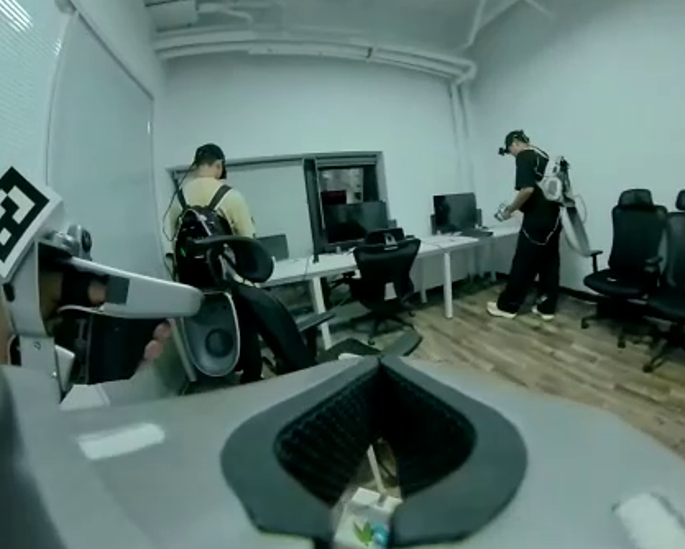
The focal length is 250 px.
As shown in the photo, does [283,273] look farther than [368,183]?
No

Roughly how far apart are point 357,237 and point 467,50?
3.04 m

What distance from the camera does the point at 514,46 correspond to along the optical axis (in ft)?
5.46

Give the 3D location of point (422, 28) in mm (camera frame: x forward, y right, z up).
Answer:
(1975, 862, 2883)

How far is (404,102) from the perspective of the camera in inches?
95.06

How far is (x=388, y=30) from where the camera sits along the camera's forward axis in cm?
194.5

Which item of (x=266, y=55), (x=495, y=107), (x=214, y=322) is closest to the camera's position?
(x=214, y=322)

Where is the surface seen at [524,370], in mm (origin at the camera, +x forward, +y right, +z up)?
(1394, 1203, -700)

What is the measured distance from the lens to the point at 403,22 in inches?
75.64

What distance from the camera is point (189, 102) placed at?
1.93 m

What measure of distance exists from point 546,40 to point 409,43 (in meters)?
1.50

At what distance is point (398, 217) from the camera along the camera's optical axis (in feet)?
8.80

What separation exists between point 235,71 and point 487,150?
3.06 meters

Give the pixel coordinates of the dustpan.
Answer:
(368, 525)

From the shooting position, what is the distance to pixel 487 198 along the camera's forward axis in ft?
9.04

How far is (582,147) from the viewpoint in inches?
57.77

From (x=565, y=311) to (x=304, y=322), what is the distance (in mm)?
2393

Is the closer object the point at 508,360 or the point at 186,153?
the point at 508,360
